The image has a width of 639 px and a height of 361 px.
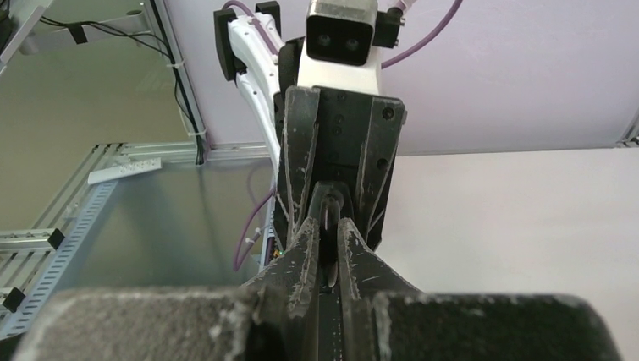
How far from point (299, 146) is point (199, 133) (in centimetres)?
65.1

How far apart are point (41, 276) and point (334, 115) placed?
636 mm

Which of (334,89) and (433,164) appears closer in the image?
(334,89)

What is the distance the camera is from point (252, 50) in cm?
46.0

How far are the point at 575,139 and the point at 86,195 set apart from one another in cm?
111.4

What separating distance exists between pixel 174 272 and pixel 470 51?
0.688 m

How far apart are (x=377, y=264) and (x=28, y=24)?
1.770ft

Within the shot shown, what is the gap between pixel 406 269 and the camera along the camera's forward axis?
0.581 meters

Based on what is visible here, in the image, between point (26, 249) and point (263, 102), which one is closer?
point (263, 102)

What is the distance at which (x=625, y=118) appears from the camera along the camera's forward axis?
82.0 centimetres

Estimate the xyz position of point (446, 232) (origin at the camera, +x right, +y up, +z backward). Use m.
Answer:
(0.222, -0.092, -0.631)

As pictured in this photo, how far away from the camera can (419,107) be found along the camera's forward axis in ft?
2.638

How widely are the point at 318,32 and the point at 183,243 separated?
0.531m

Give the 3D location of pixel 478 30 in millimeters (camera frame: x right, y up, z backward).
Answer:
(308, 291, -691)

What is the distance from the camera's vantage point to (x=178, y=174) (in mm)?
796

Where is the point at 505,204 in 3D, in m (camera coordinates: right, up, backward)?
(0.350, -0.045, -0.672)

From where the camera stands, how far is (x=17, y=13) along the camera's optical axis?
0.459 meters

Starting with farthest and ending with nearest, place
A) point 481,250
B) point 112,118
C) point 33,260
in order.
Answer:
point 112,118 → point 33,260 → point 481,250

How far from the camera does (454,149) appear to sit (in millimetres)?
878

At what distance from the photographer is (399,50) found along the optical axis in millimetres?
718

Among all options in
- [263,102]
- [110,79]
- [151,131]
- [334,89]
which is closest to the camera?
[334,89]

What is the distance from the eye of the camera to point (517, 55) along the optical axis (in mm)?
723

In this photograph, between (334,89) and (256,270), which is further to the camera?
(256,270)
